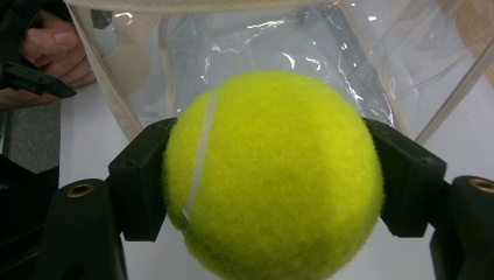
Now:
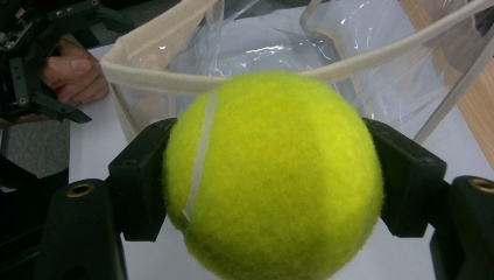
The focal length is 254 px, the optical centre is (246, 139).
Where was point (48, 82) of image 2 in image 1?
[30, 58]
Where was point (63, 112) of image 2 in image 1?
[41, 83]
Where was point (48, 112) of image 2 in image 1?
[24, 85]
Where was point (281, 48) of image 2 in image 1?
[285, 22]
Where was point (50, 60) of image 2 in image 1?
[30, 31]
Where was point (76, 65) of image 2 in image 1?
[60, 39]
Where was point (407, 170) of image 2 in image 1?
on the gripper
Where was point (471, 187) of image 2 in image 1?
on the gripper
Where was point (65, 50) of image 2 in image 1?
[48, 23]
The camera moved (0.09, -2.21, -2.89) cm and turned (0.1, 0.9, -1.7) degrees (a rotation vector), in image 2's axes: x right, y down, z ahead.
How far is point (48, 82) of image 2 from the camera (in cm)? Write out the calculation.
In image 1: (30, 58)
Lens distortion: small
Without the rotation = (30, 58) rotated by (-0.1, -0.9, 1.7) degrees = (26, 51)
Parallax in y = 51 − 82 = -31 px
Pixels from centre = 51 − 139 = -88 px
Depth = (focal length × move down − pixels from centre × move ahead) ÷ parallax = (254 × (-2.21) − (-88) × (-2.89)) ÷ (-31) = (-561.34 − 254.32) ÷ (-31) = -815.66 ÷ (-31) = 26.3 cm
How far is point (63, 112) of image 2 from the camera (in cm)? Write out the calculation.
In image 1: (41, 83)
Lens distortion: small
Without the rotation = (41, 83) rotated by (-0.1, -0.9, 1.7) degrees = (36, 77)
Parallax in y = 77 − 112 = -35 px
Pixels from centre = 77 − 139 = -62 px
Depth = (focal length × move down − pixels from centre × move ahead) ÷ parallax = (254 × (-2.21) − (-62) × (-2.89)) ÷ (-35) = (-561.34 − 179.18) ÷ (-35) = -740.52 ÷ (-35) = 21.2 cm
